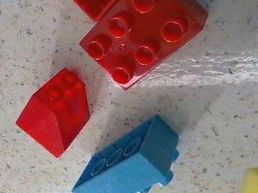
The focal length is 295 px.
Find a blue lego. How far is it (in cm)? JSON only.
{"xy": [128, 165], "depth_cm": 14.5}
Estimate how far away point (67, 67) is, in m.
0.17
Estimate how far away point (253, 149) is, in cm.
15.1
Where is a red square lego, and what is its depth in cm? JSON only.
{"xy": [143, 35], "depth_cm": 12.1}
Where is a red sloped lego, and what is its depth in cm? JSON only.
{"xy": [54, 111], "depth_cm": 15.0}
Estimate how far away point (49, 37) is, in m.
0.17
